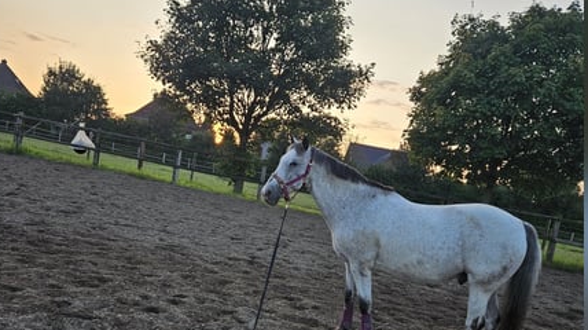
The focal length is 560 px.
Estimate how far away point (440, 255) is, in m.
4.52
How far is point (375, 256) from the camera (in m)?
4.71
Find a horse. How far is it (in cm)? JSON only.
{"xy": [416, 248], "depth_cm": 456.4}
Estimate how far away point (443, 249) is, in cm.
451.3
